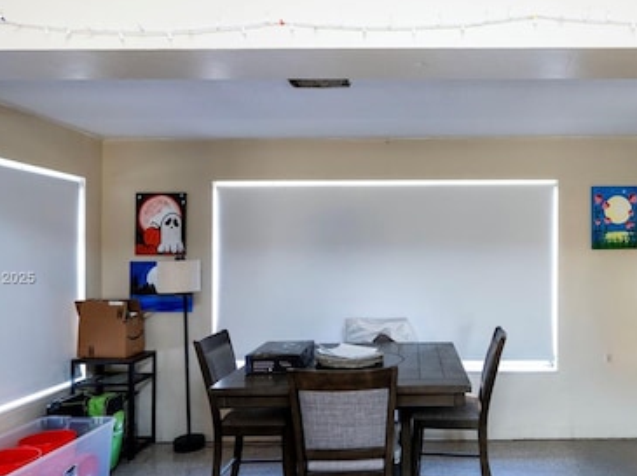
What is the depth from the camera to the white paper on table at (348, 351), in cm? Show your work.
Edges: (318, 348), (381, 355)
True size across the line of sight ≈ 35.2 cm
Size in pixels = √((381 − 318)² + (355 − 348)²) = 63 px
Focal length ≈ 480 px
Distance from the camera = focal length × true size / size in pixels = 480 × 35.2 / 63 = 268.2 cm
